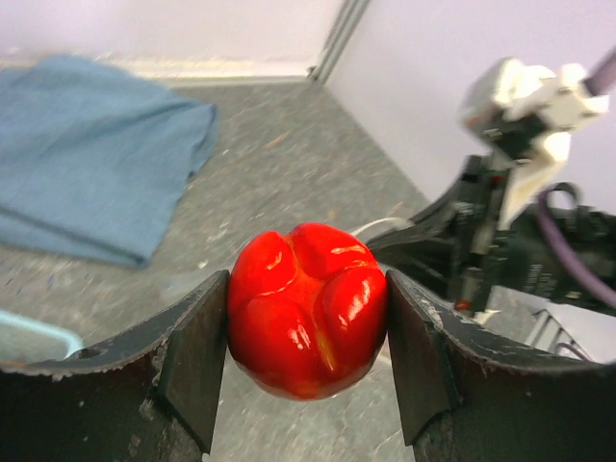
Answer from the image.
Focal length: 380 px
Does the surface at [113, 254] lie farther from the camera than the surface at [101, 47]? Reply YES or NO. NO.
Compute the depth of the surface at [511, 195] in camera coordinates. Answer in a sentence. The image puts the surface at [511, 195] at a depth of 19.1 cm.
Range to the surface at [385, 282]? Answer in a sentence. Looking through the camera, the surface at [385, 282] is about 13.4 cm away.
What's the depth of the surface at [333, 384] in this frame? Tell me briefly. The depth of the surface at [333, 384] is 11.7 cm.
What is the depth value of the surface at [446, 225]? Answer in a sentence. Measured from the camera, the surface at [446, 225] is 22.8 cm away.
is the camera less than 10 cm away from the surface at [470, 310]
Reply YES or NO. NO.
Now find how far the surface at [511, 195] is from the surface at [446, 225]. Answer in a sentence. Measured point to point, the surface at [446, 225] and the surface at [511, 195] are 4.5 cm apart.
